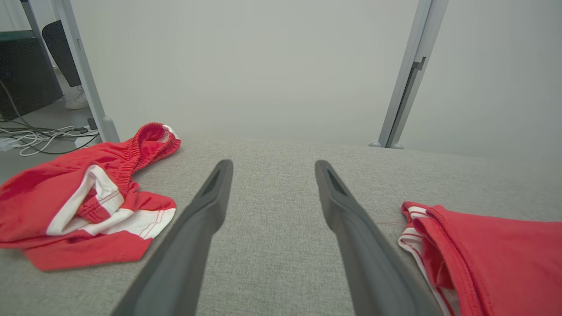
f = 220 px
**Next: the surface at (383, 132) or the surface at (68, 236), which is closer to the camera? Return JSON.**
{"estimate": "surface at (68, 236)"}

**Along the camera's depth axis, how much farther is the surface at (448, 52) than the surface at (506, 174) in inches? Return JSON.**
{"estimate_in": 8.3}

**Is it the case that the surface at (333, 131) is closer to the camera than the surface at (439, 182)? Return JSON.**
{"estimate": false}

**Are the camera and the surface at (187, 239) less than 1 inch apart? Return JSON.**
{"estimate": false}

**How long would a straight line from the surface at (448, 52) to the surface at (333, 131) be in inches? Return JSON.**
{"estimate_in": 14.2}

